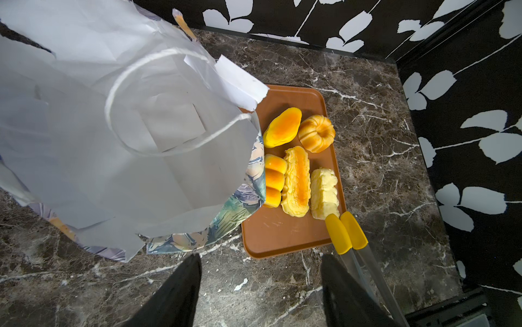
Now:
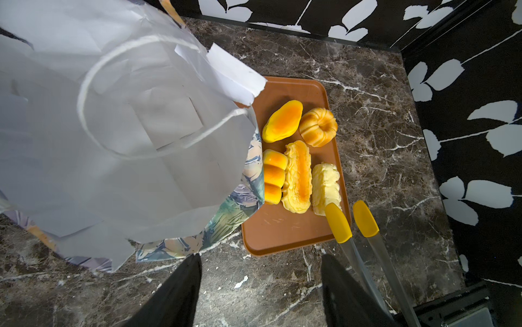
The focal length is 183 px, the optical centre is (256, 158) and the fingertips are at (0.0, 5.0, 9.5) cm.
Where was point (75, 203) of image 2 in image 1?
[88, 200]
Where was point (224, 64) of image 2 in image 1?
[230, 73]
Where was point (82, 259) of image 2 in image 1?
[99, 249]
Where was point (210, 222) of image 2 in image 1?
[215, 219]
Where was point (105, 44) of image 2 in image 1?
[120, 54]
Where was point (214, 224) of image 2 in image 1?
[218, 221]
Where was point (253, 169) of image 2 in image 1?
[256, 169]
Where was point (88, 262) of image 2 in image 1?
[104, 251]
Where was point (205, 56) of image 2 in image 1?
[213, 66]
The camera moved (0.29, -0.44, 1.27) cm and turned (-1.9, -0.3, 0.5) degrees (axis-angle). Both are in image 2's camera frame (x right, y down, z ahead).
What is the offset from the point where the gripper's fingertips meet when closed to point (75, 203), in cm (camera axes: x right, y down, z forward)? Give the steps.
In image 1: (88, 200)
Lens distortion: small
Corrected for the turn = (88, 200) rotated by (1.9, 0.3, -0.5) degrees = (91, 195)
Parallax in x = 91 - 75 = 16 px
Pixels from centre = 91 - 256 = -165 px
Depth = (focal length · move right - pixels from centre · move ahead) / parallax = (183 · 0.29 - (-165) · 1.27) / 16 = (53.07 - (-209.55)) / 16 = 262.62 / 16 = 16.4 cm
Right of the camera ≈ -16.2 cm
Down from the camera ≈ 3.7 cm
From the fingertips = (right, down, depth) - fingertips = (-16.2, 3.7, 16.4) - (0.0, 5.0, 9.5) = (-16.2, -1.3, 6.9) cm
Between the fingers? no
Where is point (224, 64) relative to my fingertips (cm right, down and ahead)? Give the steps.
In image 1: (230, 73)
Lens distortion: small
Corrected for the turn = (230, 73) rotated by (1.9, 0.3, -0.5) degrees = (230, 66)
Parallax in x = 230 - 224 = 6 px, too small to triangulate
Estimated depth ≈ 14.8 cm
Right of the camera ≈ -2.6 cm
Down from the camera ≈ -7.1 cm
From the fingertips = (right, down, depth) - fingertips = (-2.6, -7.1, 14.8) - (0.0, 5.0, 9.5) = (-2.6, -12.1, 5.3) cm
Between the fingers? no
